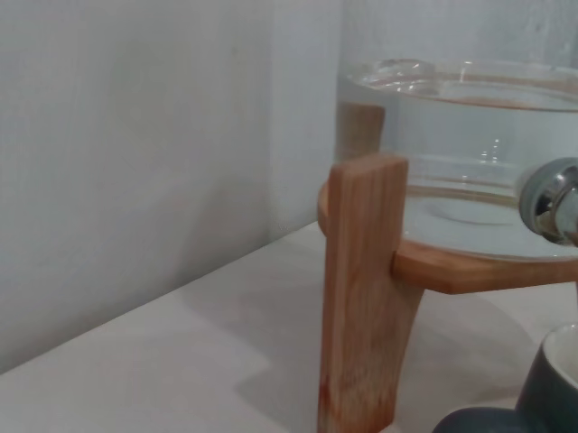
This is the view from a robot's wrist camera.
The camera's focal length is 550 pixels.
1. Find the distance between the spot at pixel column 178, row 13 and the camera. Answer in a sentence.
That's 13.4 inches.
2. Nearer to camera: the spot at pixel column 126, row 271, or the faucet @ column 555, row 200? Answer in a sentence.
It looks like the faucet @ column 555, row 200 is nearer.
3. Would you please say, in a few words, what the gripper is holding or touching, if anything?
Can't tell; no grip is clearly visible.
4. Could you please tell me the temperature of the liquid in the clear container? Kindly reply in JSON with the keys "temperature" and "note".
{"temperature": null, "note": "The liquid's temperature can't be told from the photo."}
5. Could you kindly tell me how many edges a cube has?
A cube has twelve edges.
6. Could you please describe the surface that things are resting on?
They are on a plain, white surface next to a pale wall.
